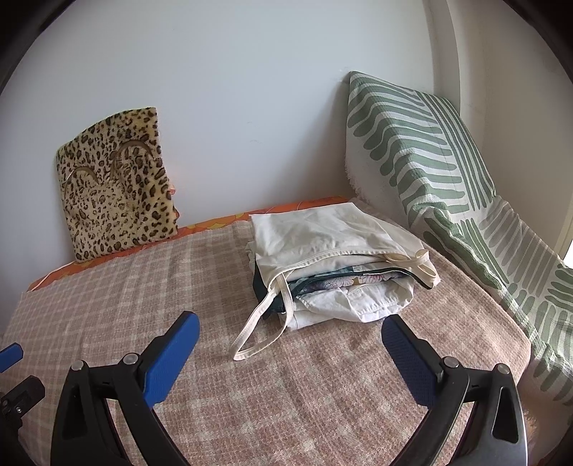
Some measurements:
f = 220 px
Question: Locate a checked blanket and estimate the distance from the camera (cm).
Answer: (143, 272), 37cm

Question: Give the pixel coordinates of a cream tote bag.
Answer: (322, 233)

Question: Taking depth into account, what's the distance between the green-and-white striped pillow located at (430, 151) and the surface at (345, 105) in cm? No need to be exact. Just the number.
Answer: 30

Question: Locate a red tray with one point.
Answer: No red tray visible.

